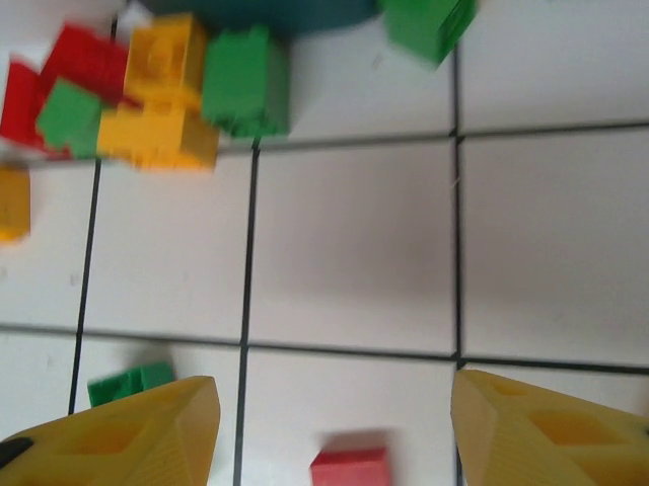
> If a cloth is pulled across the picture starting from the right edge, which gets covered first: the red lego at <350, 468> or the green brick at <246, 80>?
The red lego.
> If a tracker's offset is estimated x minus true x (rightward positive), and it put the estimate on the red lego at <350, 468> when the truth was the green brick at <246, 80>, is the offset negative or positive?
Positive.
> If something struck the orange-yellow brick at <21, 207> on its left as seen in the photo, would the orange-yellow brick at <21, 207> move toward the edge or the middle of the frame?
The middle.
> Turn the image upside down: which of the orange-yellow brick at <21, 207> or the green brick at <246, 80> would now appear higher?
The orange-yellow brick.
